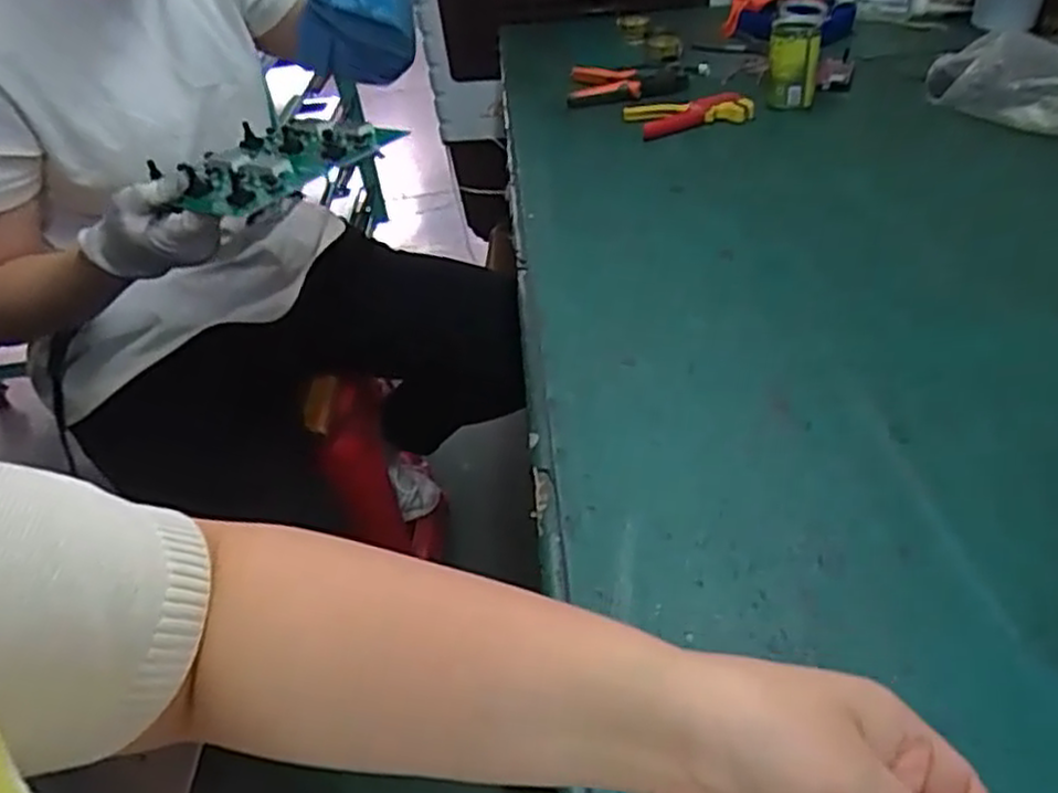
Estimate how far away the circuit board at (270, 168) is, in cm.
72.5
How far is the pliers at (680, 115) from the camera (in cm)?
107.4
